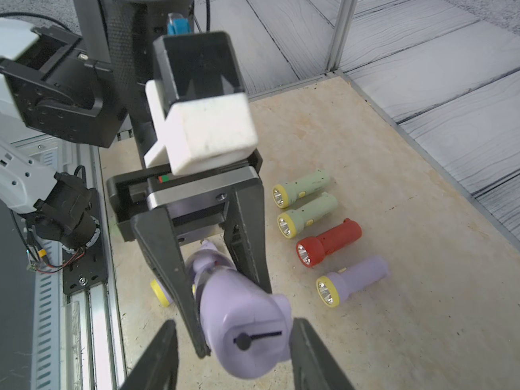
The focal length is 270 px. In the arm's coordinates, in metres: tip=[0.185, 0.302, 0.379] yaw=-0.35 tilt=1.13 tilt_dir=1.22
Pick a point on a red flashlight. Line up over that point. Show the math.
Red flashlight: at (314, 247)
Where the gripper would land: (239, 337)
Gap right in the image: about 0.128 m
Gap up in the image: about 0.171 m
Image right, in the arm's axes = (cos(yaw), sin(yaw)) = (cos(-0.35), sin(-0.35)) = (0.939, -0.343)
Image up, in the arm's axes = (-sin(yaw), cos(yaw)) = (0.343, 0.939)
Move = gap right * image right + gap up * image up = 0.128 * (0.939, -0.343) + 0.171 * (0.343, 0.939) = (0.179, 0.117) m
Target = tip + move = (0.185, 0.302) + (0.179, 0.117) = (0.364, 0.419) m
Distance to move = sqrt(0.179^2 + 0.117^2) = 0.214 m
Lined up before moving (within 0.02 m)? 0.214 >= 0.02, so no
